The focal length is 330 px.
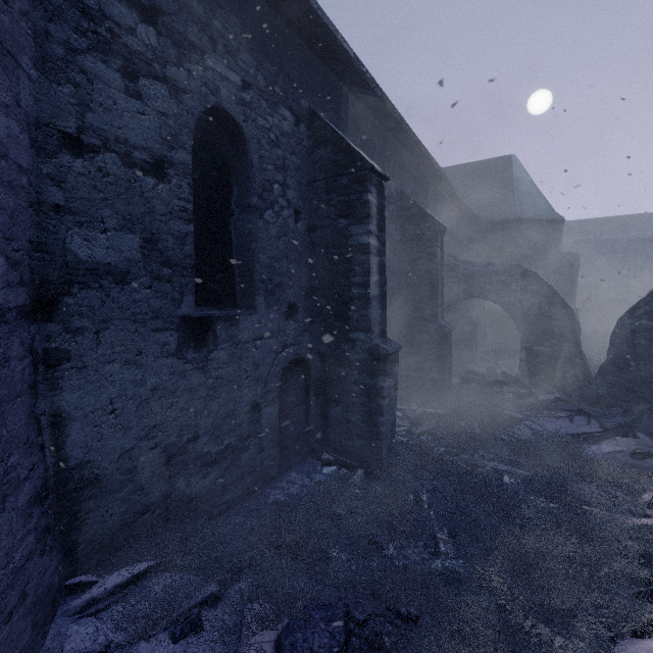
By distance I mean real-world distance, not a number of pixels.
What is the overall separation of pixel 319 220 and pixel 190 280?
2.61 m

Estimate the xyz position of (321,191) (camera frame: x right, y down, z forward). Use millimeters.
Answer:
(-78, -2300, 5555)

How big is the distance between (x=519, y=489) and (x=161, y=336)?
5.31 m

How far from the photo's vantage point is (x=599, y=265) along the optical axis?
30312 mm

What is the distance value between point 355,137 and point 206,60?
3.72 meters

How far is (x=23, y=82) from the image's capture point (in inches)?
100

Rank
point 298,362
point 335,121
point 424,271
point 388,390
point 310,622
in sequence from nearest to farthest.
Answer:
point 310,622
point 388,390
point 298,362
point 335,121
point 424,271

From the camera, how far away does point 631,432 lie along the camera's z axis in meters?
6.29

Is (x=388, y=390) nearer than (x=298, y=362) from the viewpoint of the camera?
Yes

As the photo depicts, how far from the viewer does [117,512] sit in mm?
3398

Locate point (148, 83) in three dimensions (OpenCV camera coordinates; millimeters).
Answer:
(-1859, -2540, 3408)

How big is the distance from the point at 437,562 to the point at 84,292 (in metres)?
4.50

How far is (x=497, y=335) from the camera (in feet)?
64.1

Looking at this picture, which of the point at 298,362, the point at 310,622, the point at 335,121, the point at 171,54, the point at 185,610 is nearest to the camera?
the point at 310,622

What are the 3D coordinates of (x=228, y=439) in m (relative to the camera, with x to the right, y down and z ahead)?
(-1.37, 1.57, 4.55)

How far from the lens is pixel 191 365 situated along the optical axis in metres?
4.01

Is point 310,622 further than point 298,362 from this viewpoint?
No

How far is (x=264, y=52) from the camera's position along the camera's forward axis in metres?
4.71

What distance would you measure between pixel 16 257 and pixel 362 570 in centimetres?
443

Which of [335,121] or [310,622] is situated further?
[335,121]

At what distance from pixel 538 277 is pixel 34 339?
11.4 meters

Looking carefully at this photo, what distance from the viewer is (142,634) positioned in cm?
272

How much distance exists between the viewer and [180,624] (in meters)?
2.76
